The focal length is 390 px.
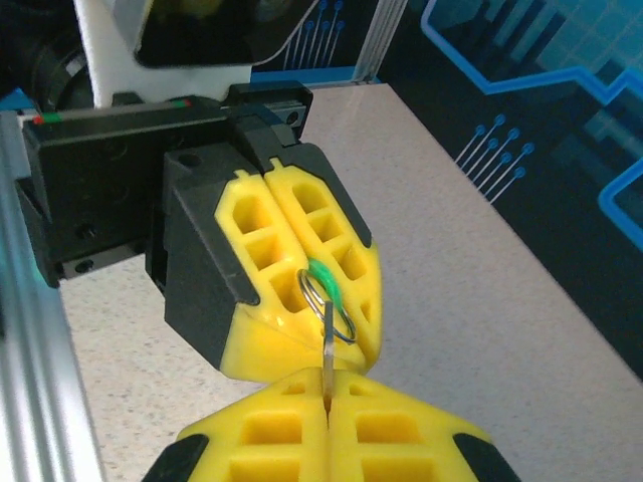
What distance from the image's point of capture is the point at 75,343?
0.418 m

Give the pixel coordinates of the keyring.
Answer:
[351,338]

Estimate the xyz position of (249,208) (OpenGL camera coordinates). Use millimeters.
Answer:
(-20, 10, -110)

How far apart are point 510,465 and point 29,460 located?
1.687ft

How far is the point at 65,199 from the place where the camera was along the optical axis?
10.1cm

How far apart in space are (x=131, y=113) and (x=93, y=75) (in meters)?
0.017

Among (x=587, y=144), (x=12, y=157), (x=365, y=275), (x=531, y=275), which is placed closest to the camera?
(x=365, y=275)

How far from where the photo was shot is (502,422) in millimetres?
503

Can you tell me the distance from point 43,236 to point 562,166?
703 millimetres

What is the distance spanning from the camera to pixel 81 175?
0.099m

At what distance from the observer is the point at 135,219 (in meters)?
0.123

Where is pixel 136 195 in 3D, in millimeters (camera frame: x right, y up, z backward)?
(-55, 15, -115)

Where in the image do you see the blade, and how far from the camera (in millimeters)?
[329, 342], 84 millimeters

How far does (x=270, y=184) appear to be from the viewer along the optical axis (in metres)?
0.114

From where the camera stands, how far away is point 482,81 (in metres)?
0.703

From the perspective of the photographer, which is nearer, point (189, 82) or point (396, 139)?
point (189, 82)

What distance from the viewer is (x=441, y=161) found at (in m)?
0.786

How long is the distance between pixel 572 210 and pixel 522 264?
117 mm

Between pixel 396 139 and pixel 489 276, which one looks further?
pixel 396 139
